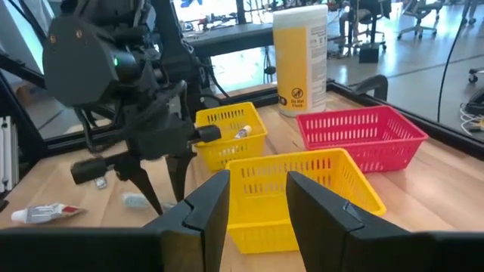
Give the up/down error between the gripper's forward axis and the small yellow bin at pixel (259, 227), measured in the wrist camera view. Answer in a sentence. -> The TCP, moving up or down in the tool frame to center on the small yellow bin at pixel (259, 227), needs to go 10.1cm down.
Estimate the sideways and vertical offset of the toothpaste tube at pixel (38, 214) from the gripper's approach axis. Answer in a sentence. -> The alignment correction needed for the toothpaste tube at pixel (38, 214) in the gripper frame is 29.4cm left and 16.7cm down.
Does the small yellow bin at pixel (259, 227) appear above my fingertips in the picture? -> No.
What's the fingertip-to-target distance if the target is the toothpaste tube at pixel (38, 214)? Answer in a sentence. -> The separation between the fingertips and the toothpaste tube at pixel (38, 214) measures 38.6cm.
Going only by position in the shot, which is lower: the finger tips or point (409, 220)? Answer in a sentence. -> In the shot, point (409, 220) appears lower than the finger tips.
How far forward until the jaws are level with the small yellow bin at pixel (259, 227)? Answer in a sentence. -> The approach-axis offset between the TCP and the small yellow bin at pixel (259, 227) is 8.6cm.
